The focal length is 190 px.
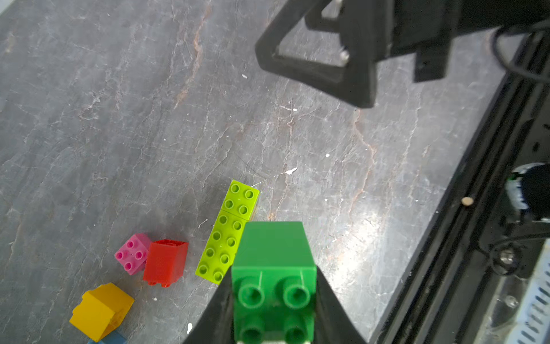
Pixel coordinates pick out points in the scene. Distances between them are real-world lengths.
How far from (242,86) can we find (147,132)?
15.0 centimetres

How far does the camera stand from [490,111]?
0.28 m

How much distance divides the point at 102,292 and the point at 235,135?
23.5 cm

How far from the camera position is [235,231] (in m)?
0.20

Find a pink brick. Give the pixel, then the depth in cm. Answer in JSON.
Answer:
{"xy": [132, 253], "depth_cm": 23.0}

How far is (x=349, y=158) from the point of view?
0.883 feet

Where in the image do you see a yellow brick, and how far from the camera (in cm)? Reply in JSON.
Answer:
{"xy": [101, 310], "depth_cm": 20.9}

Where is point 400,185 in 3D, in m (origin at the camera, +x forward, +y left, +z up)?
(0.262, -0.173, -0.016)

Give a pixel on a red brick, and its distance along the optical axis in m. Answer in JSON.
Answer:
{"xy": [165, 262], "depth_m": 0.217}

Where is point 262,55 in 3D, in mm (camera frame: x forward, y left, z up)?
(127, 7, 73)

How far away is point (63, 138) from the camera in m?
0.27

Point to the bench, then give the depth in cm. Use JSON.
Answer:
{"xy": [119, 104], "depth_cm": 28.1}

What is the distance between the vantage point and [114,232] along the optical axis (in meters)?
0.25

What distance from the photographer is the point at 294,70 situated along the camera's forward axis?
0.12 metres

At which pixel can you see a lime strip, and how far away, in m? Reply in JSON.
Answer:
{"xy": [222, 246], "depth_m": 0.194}

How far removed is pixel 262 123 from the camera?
0.28 metres

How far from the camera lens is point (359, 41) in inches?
3.33

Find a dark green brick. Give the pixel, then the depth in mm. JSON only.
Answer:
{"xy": [274, 253], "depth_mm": 79}

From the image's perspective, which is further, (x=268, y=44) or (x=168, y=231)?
(x=168, y=231)

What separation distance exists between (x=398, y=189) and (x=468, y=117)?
0.15 m

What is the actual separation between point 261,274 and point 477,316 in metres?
0.33

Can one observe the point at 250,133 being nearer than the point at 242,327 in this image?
No

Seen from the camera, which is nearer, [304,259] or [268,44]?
[304,259]
